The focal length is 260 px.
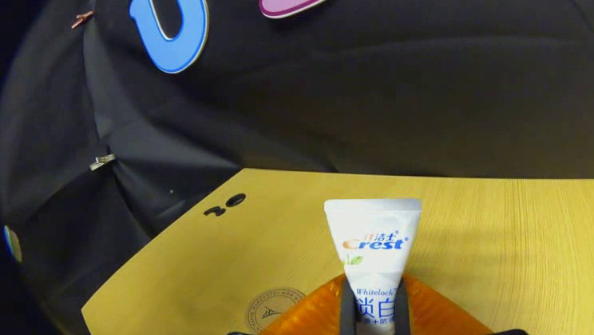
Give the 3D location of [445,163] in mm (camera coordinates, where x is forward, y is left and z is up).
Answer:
(341, -223, 6)

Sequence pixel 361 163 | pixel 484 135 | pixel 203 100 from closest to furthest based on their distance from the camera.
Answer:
pixel 484 135 < pixel 361 163 < pixel 203 100

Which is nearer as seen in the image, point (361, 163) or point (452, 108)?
point (452, 108)

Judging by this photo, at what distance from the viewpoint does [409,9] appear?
202 millimetres

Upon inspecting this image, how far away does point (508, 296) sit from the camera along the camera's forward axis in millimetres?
152

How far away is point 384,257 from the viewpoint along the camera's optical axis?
0.108m

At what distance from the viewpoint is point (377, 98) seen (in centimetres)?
31.7

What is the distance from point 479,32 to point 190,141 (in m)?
0.763

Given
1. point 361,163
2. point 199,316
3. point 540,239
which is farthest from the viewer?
point 361,163

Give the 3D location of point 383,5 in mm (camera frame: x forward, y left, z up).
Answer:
(214, -79, 200)

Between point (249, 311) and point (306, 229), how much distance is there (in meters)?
0.175

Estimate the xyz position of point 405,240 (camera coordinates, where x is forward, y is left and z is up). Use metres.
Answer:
(0.105, -0.048, -0.039)

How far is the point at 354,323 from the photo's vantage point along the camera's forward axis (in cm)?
8.9

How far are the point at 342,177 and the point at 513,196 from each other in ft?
1.068

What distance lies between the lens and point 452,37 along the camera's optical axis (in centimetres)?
20.0

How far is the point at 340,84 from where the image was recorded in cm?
32.9

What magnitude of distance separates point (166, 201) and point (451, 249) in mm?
952

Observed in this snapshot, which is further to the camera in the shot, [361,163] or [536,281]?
[361,163]

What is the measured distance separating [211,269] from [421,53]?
0.472m

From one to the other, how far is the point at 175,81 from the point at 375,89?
0.470 metres

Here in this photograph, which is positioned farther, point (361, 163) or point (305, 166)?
point (305, 166)

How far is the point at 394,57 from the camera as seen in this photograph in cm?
25.7

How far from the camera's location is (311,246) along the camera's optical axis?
0.358 m
